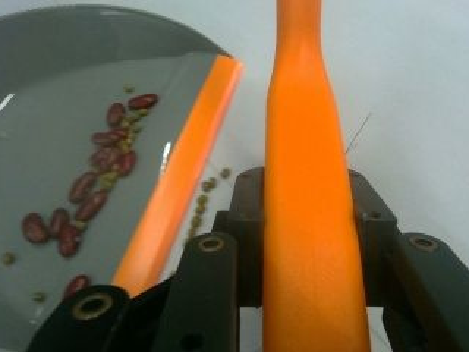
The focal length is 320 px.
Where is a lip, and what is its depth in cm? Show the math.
Position in the image: (179, 176)
Edges: (163, 169), (197, 184)
Apparent size = sqrt((197 - 163)^2 + (184 - 169)^2) = 37 px
Real size: about 2.0 cm
Depth = focal length * real size / apparent size = 320 * 2.0 / 37 = 17.3 cm
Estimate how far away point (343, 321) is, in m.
0.068
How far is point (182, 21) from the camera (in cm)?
22.7
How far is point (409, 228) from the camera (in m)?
0.145
